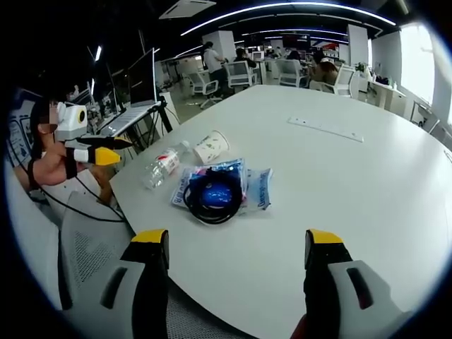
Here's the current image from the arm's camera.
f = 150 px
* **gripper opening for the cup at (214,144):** 59 millimetres
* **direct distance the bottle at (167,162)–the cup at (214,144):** 132 millimetres
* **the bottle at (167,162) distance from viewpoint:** 362 millimetres
